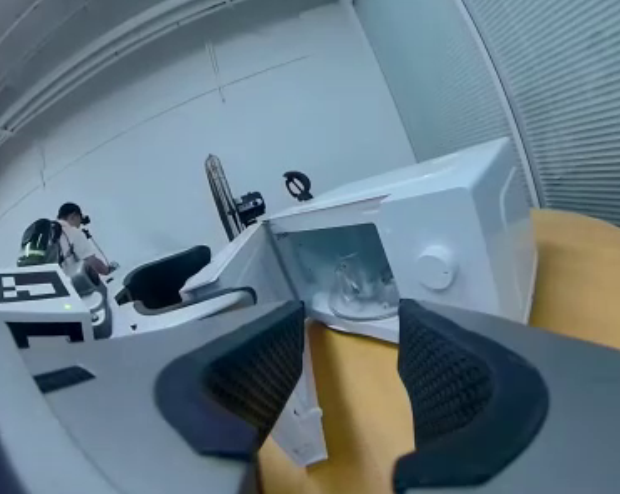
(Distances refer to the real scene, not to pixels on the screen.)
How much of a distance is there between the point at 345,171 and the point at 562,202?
1.570 m

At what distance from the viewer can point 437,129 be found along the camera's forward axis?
4.096ft

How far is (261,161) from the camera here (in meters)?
2.054

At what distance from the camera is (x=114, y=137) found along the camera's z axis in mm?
2107

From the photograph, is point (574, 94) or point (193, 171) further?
point (193, 171)

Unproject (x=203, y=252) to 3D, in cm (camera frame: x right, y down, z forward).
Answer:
(-11.2, 0.9, 26.8)

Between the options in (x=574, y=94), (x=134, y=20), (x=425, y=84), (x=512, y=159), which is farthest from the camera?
(x=134, y=20)

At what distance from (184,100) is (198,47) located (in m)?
0.554

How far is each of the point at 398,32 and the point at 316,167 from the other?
1209 millimetres

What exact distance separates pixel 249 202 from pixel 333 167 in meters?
0.815

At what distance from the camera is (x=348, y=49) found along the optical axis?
1731 millimetres

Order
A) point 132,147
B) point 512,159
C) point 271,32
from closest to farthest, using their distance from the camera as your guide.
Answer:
point 512,159 < point 271,32 < point 132,147

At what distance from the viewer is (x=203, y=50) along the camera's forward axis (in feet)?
6.085

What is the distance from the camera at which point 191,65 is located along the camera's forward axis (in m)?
1.899

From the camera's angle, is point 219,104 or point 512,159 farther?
point 219,104

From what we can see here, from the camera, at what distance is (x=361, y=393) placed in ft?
1.156

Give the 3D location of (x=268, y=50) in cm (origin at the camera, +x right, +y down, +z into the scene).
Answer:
(-43.7, -171.2, 181.9)

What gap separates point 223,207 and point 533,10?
1738 mm

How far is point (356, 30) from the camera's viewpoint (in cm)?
158.6

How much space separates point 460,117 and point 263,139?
1.571 meters

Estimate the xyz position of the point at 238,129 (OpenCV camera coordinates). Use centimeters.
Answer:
(-65.0, -98.3, 200.9)

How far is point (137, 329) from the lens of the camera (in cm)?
17.5

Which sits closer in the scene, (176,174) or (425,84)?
(425,84)
